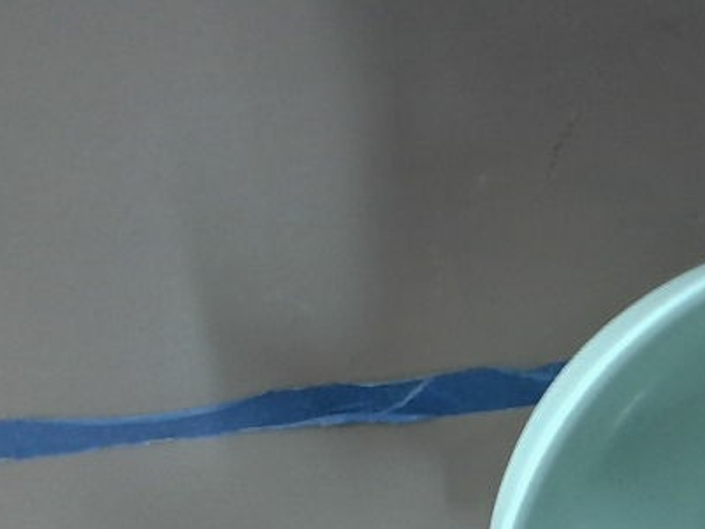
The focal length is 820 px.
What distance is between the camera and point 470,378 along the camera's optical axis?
7.14 inches

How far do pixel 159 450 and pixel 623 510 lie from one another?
0.343 feet

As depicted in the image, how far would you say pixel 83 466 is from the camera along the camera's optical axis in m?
0.190

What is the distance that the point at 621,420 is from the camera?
167 millimetres

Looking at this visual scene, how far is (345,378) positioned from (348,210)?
0.038 m

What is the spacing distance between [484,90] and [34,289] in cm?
10.7

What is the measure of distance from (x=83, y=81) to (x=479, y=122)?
8.3 cm

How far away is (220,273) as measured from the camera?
18.2 centimetres

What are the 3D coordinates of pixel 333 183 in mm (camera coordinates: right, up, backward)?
(-4, 17, -177)

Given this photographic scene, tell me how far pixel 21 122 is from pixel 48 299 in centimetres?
3.8

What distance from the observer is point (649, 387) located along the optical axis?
0.540 feet

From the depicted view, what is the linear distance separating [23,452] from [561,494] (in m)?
0.121

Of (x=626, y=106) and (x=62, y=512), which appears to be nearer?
(x=626, y=106)

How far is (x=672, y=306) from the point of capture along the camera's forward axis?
14.1 centimetres

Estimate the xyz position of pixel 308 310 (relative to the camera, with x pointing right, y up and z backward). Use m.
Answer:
(-0.010, -0.010, -0.182)

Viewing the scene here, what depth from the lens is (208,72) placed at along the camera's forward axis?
0.175m

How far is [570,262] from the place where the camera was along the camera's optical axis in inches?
6.94

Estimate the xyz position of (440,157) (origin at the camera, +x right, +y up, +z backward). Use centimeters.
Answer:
(1.9, 2.3, -17.5)

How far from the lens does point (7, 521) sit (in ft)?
0.635
